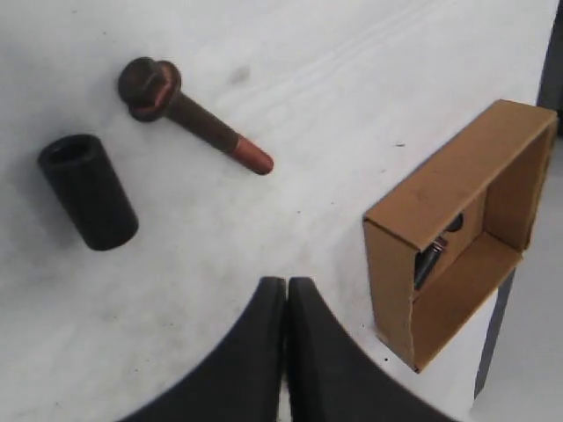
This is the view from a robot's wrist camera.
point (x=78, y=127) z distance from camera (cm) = 13.5
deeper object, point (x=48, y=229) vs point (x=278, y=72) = point (x=278, y=72)
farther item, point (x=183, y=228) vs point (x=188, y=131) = point (x=183, y=228)
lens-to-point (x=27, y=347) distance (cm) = 15.5
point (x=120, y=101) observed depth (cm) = 14.0
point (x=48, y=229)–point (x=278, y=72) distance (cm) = 10.3
